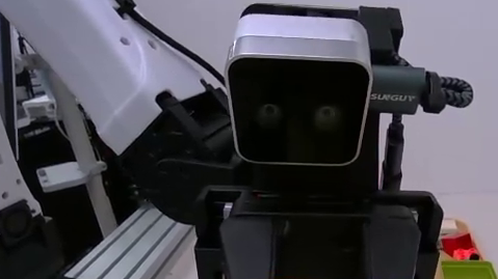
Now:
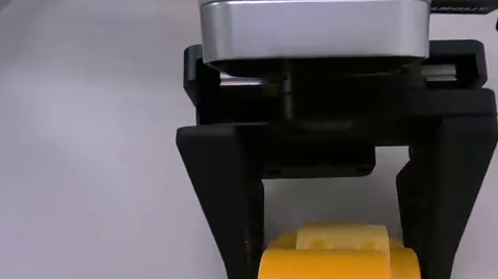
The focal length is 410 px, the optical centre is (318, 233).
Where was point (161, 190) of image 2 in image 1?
out of view
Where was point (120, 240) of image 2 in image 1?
out of view
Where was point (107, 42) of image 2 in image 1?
out of view
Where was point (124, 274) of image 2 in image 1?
out of view
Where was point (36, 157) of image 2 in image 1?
out of view
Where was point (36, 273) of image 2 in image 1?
out of view
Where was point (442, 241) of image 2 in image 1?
out of view
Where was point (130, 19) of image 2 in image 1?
out of view
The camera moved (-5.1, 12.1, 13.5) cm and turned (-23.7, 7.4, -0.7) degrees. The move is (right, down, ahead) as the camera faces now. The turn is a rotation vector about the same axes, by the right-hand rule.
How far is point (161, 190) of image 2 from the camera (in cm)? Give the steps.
Match in image 1: out of view, so can't triangulate
Estimated depth ≈ 20.7 cm
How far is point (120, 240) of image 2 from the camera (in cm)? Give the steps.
Match in image 1: out of view, so can't triangulate
Estimated depth ≈ 18.7 cm
